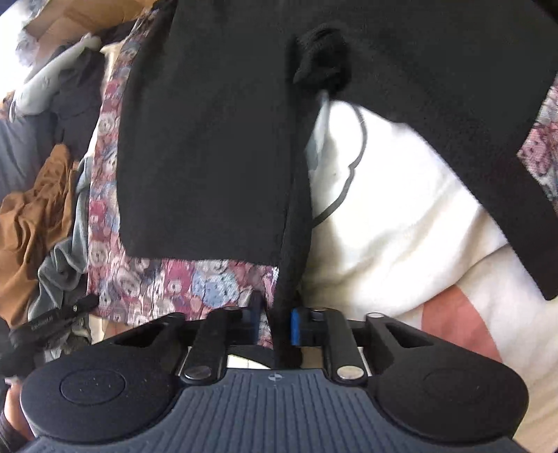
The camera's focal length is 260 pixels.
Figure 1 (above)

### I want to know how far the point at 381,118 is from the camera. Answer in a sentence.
From the lens, the point at 381,118 is about 5.1 inches away.

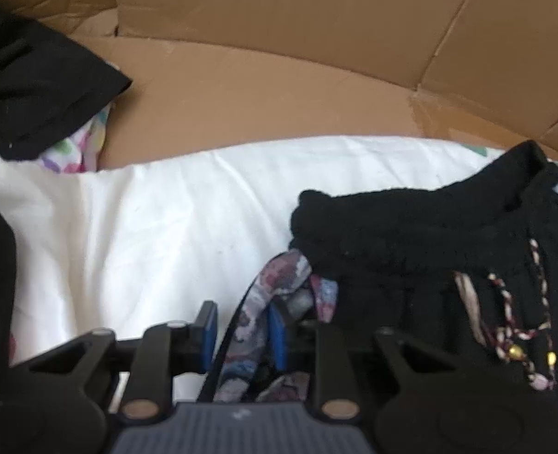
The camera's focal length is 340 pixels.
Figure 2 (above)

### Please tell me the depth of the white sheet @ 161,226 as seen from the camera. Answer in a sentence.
From the look of it, the white sheet @ 161,226 is 6.5 inches from the camera.

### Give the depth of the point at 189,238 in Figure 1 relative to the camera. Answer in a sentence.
The image puts the point at 189,238 in Figure 1 at a depth of 7.9 inches.

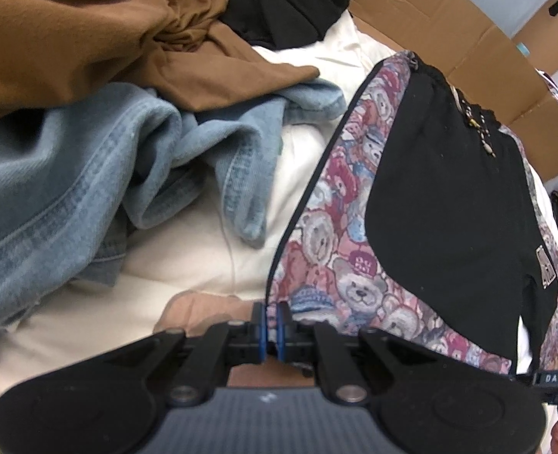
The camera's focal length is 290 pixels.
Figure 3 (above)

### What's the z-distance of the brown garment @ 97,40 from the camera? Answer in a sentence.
The brown garment @ 97,40 appears at a camera distance of 2.7 inches.

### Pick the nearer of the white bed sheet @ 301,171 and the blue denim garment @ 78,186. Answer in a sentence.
The nearer to the camera, of the white bed sheet @ 301,171 and the blue denim garment @ 78,186, is the blue denim garment.

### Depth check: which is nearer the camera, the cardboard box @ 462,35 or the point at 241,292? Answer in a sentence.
In the comparison between the cardboard box @ 462,35 and the point at 241,292, the closer to the camera is the point at 241,292.

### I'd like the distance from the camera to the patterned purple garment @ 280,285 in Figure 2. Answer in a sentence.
The estimated depth of the patterned purple garment @ 280,285 in Figure 2 from the camera is 5.7 inches.

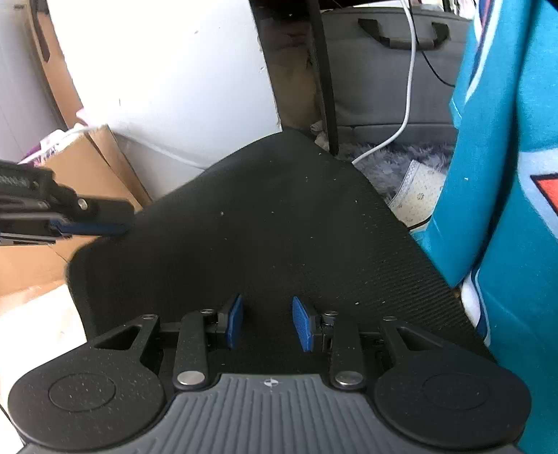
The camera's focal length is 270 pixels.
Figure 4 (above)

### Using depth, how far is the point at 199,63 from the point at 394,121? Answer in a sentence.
Measured point to point, the point at 199,63 and the point at 394,121 are 15.7 inches apart.

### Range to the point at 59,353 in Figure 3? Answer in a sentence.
In camera coordinates, the point at 59,353 in Figure 3 has a depth of 4.7 inches.

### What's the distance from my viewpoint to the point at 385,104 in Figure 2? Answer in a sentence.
The depth of the point at 385,104 in Figure 2 is 10.7 inches.

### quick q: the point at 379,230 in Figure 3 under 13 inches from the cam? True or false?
True.

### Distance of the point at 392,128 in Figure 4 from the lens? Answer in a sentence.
The point at 392,128 in Figure 4 sits 19.7 inches from the camera.

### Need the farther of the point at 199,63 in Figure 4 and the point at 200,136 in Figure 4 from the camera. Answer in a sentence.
Of the point at 199,63 in Figure 4 and the point at 200,136 in Figure 4, the one with the larger depth is the point at 200,136 in Figure 4.

